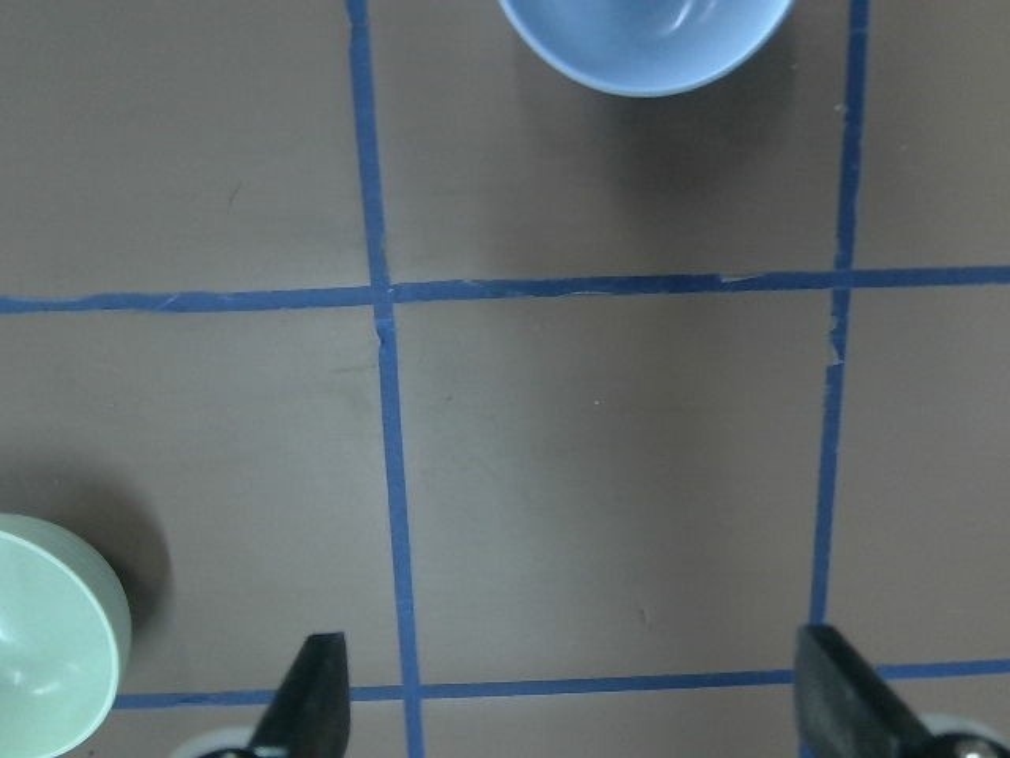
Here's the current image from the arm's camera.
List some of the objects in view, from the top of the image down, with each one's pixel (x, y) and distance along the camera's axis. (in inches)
- light blue bowl: [625, 48], 13.6 in
- light green cup: [65, 622], 16.2 in

